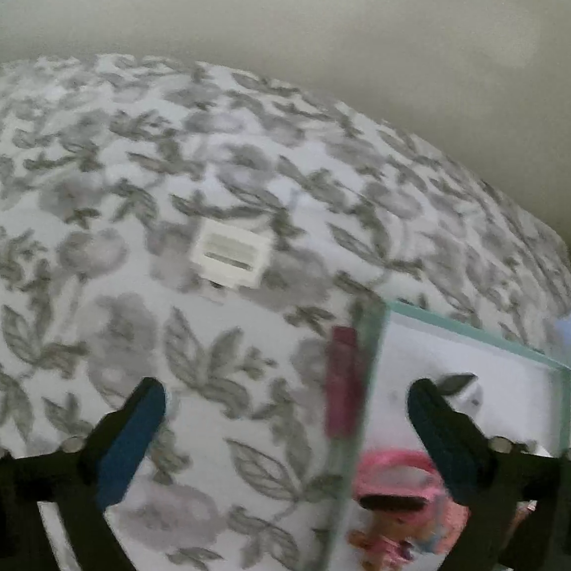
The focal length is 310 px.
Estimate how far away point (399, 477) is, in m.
0.192
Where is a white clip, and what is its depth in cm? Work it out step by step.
Pixel: (231, 253)
Endpoints: (191, 247), (268, 265)
Size in the image = √((268 - 191)² + (265 - 247)²) = 79 px
True size ≈ 5.6 cm
Distance from the camera = focal length · true size / size in the image = 310 · 5.6 / 79 = 22.0 cm
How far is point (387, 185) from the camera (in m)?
0.304
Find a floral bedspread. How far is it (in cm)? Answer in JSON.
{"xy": [87, 233], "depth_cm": 21.4}
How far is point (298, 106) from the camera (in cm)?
33.0
